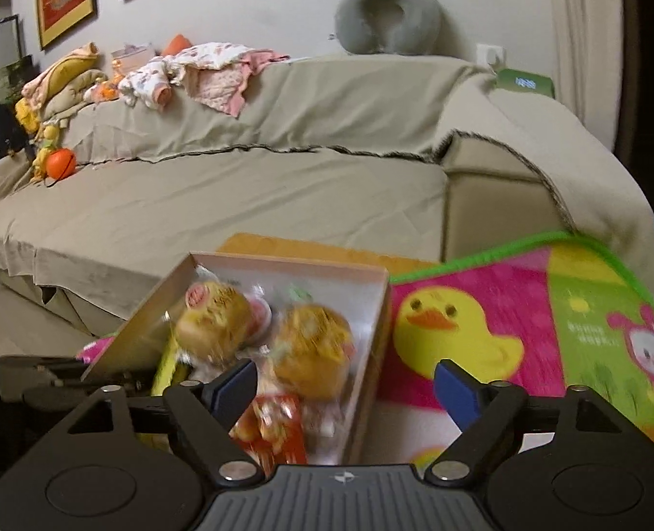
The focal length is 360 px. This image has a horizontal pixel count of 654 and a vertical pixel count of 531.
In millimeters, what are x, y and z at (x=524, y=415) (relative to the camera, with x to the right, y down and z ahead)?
(49, 37, 75)

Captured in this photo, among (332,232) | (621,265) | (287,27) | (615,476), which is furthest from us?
(287,27)

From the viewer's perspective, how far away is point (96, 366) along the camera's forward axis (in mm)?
228

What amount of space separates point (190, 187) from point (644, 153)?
3.485 ft

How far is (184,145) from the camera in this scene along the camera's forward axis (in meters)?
1.209

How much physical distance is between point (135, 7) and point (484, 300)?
1830 mm

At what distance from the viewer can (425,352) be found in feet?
0.988

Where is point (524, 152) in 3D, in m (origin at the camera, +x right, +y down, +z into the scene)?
(0.215, -0.127, 0.341)

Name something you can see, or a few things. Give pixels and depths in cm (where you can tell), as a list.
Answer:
- red packet [272,427]
- orange ball [61,164]: 125.3 cm
- grey neck pillow [388,18]: 91.0 cm

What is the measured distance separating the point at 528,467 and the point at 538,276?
369mm

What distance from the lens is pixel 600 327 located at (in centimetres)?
28.8

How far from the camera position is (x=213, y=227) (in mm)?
688

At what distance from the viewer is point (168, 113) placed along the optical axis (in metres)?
1.161

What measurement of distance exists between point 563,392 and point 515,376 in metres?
0.046

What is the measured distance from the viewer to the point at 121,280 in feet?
2.263

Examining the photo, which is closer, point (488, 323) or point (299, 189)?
point (488, 323)

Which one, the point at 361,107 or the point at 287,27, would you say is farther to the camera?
the point at 287,27

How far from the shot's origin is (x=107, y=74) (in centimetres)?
140.1
